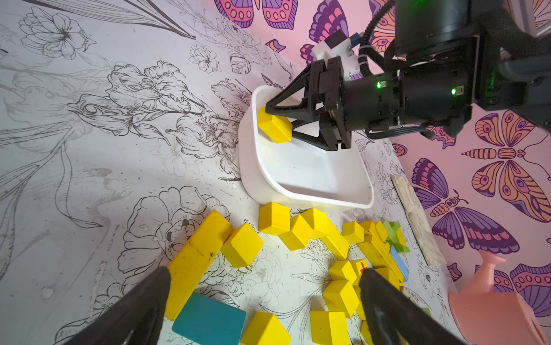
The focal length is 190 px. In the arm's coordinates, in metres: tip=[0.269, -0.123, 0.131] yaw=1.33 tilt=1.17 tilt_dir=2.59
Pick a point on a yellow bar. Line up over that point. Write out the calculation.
Yellow bar: at (197, 256)
Going straight down, the gripper lands at: (194, 292)
Error right in the image ≈ -0.004 m
Error up in the image ≈ 0.027 m
Image right, in the arm's axes = (cos(yaw), sin(yaw)) = (cos(1.33), sin(1.33)) = (0.238, 0.971)
Image up, in the arm's axes = (-sin(yaw), cos(yaw)) = (-0.971, 0.238)
Move = error right * image right + error up * image up = -0.004 * (0.238, 0.971) + 0.027 * (-0.971, 0.238) = (-0.027, 0.003) m
New position = tip + move = (0.269, -0.123) + (-0.027, 0.003) = (0.242, -0.120) m
Distance to move = sqrt((-0.027)^2 + 0.003^2) = 0.027 m
Lined up to begin with (within 0.02 m)? 0.027 >= 0.02, so no
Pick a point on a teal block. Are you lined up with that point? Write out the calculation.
Teal block: at (209, 319)
Going straight down, the gripper lands at: (194, 292)
Error right in the image ≈ 0.013 m
Error up in the image ≈ -0.018 m
Image right, in the arm's axes = (cos(yaw), sin(yaw)) = (cos(1.33), sin(1.33)) = (0.238, 0.971)
Image up, in the arm's axes = (-sin(yaw), cos(yaw)) = (-0.971, 0.238)
Move = error right * image right + error up * image up = 0.013 * (0.238, 0.971) + (-0.018) * (-0.971, 0.238) = (0.021, 0.008) m
New position = tip + move = (0.269, -0.123) + (0.021, 0.008) = (0.290, -0.115) m
Distance to move = sqrt(0.021^2 + 0.008^2) = 0.022 m
Lined up (within 0.02 m)? 0.022 >= 0.02, so no
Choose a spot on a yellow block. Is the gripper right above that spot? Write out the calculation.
Yellow block: at (274, 126)
Going straight down, the gripper lands at: (194, 292)
Error right in the image ≈ 0.071 m
Error up in the image ≈ 0.206 m
Image right, in the arm's axes = (cos(yaw), sin(yaw)) = (cos(1.33), sin(1.33)) = (0.238, 0.971)
Image up, in the arm's axes = (-sin(yaw), cos(yaw)) = (-0.971, 0.238)
Move = error right * image right + error up * image up = 0.071 * (0.238, 0.971) + 0.206 * (-0.971, 0.238) = (-0.183, 0.118) m
New position = tip + move = (0.269, -0.123) + (-0.183, 0.118) = (0.086, -0.005) m
Distance to move = sqrt((-0.183)^2 + 0.118^2) = 0.218 m
Lined up (within 0.02 m)? 0.218 >= 0.02, so no
